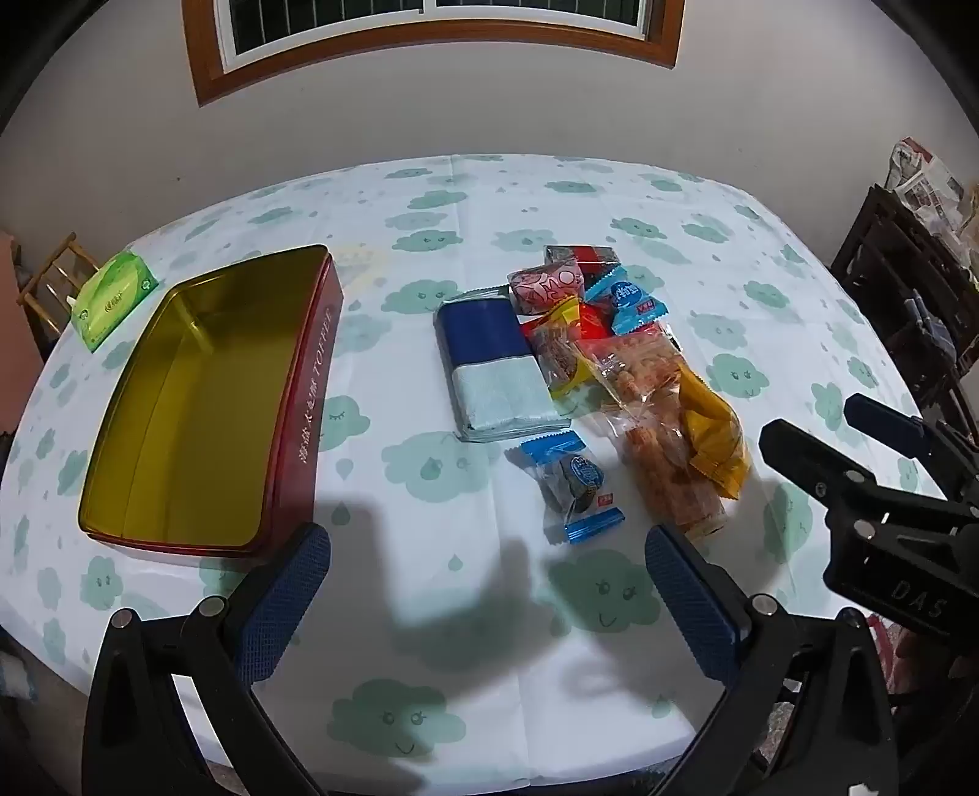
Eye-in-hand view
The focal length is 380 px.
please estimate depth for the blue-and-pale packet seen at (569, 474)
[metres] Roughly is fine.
about 0.19 metres
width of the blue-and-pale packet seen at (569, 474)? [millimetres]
about 30 millimetres
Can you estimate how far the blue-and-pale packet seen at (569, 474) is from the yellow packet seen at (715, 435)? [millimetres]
about 86 millimetres
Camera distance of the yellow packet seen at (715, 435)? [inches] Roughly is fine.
about 7 inches
